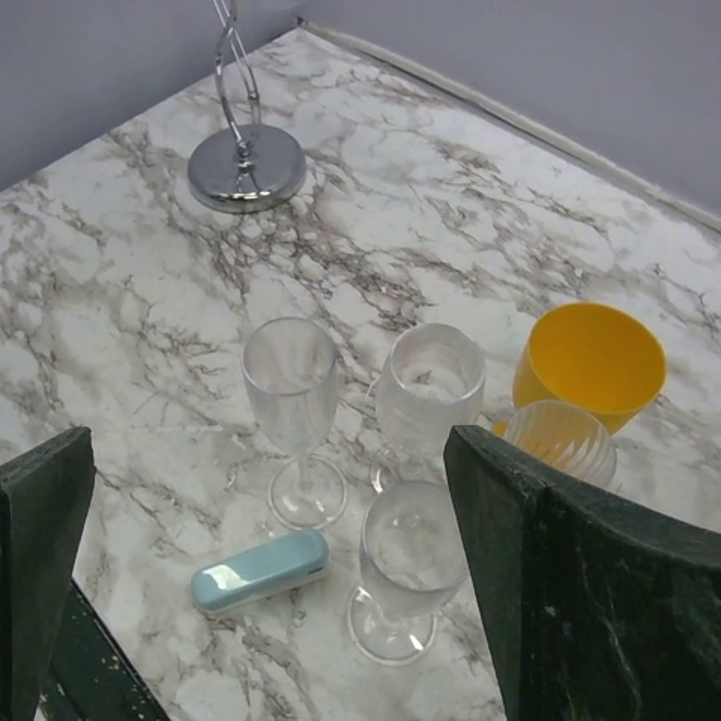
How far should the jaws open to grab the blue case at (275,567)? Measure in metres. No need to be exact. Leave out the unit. 0.04
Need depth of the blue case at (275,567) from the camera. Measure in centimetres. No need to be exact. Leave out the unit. 43
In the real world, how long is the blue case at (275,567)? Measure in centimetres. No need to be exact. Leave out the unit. 11
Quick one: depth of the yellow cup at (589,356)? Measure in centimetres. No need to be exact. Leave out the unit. 40
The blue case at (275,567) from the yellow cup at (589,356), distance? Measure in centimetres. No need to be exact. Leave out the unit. 26
